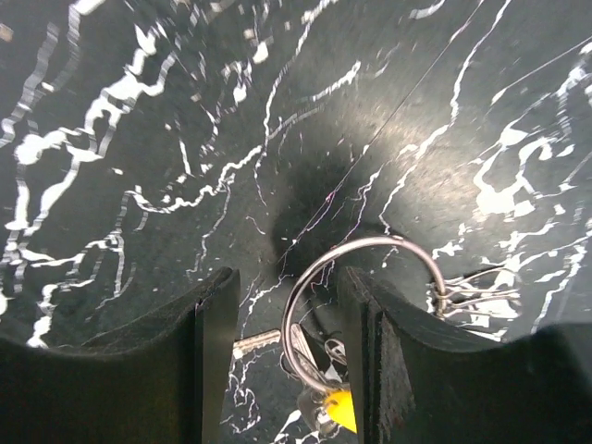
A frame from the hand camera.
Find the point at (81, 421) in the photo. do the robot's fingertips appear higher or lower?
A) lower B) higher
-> B)
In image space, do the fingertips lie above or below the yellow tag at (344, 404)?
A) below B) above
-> B)
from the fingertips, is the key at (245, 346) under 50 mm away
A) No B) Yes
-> A)
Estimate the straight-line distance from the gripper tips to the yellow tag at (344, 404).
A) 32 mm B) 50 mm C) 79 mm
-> C)
